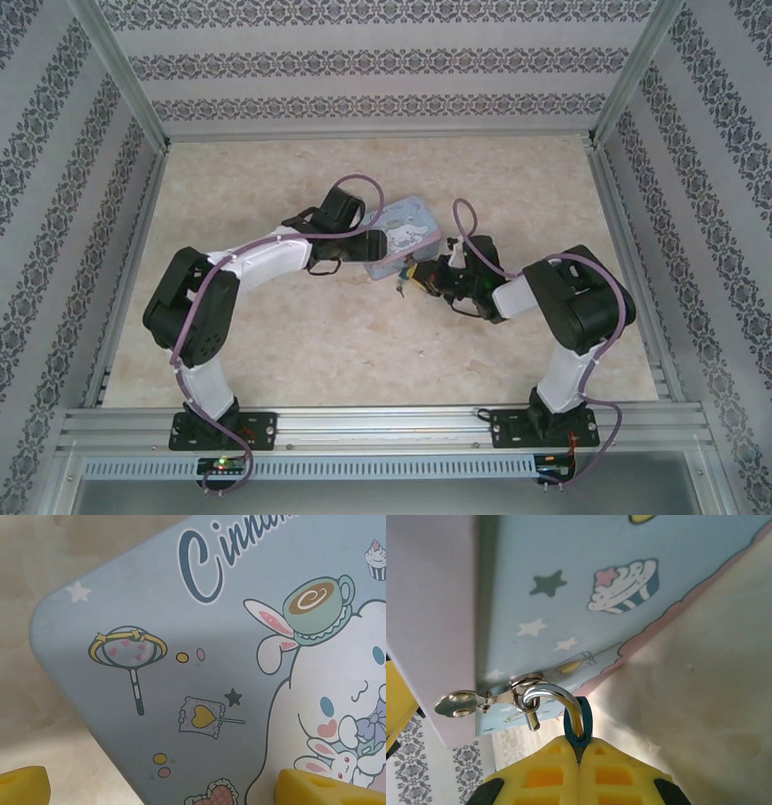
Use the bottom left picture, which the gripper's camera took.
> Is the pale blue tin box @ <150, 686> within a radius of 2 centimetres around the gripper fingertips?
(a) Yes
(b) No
(b)
